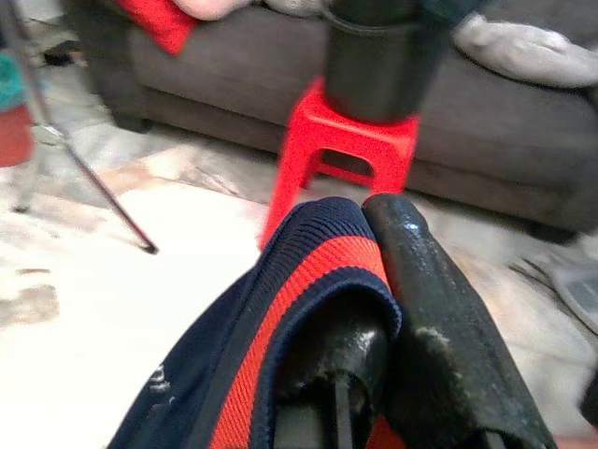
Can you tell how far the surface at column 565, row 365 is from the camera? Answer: Roughly 94.1 centimetres.
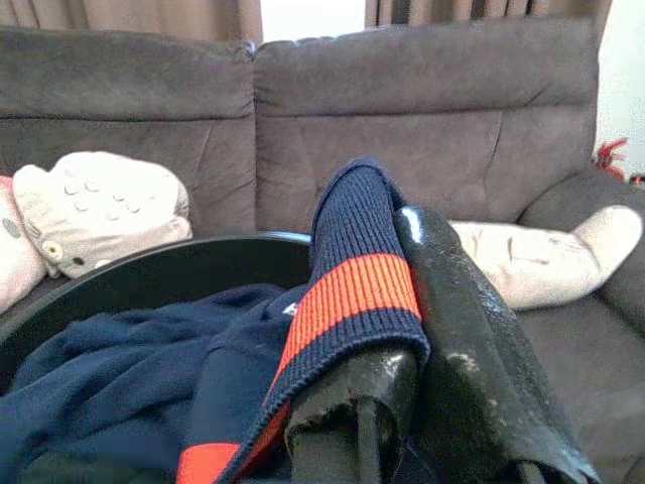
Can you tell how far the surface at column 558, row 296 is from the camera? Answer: Roughly 70.7 centimetres.
